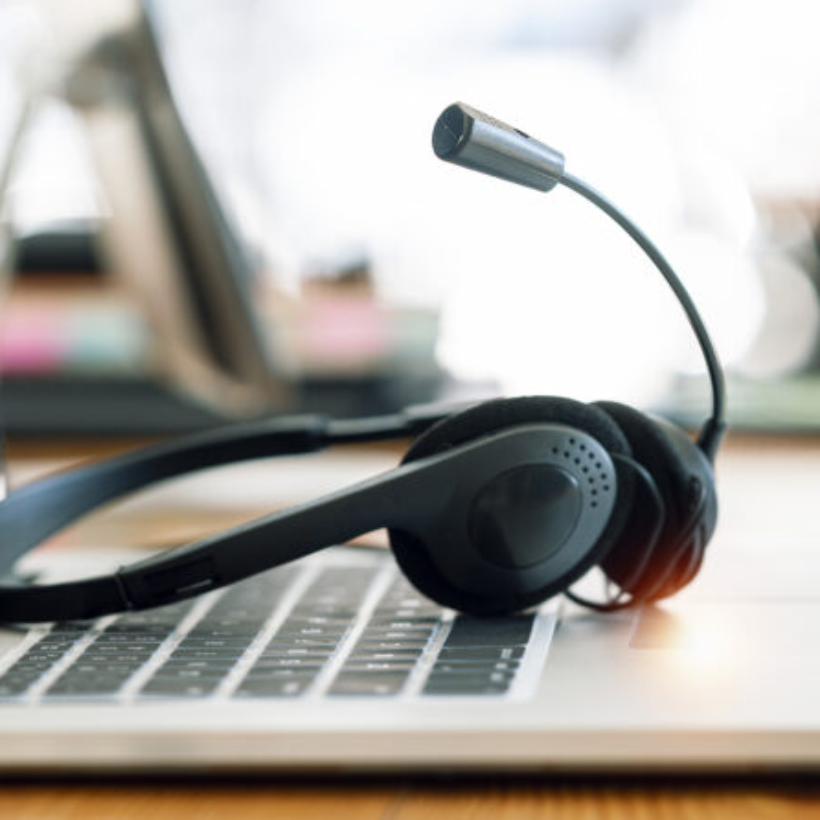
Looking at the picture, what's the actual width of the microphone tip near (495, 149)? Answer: Around 1.0 cm, I'd say.
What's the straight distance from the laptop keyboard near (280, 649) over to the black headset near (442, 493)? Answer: Somewhere around 4.0 cm.
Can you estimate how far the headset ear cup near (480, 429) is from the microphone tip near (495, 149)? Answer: They're about 5.2 cm apart.
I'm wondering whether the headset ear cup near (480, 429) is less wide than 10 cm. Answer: yes
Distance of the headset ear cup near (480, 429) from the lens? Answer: Close to 41.7 cm.
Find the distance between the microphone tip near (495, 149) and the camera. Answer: I'd estimate 41.4 cm.
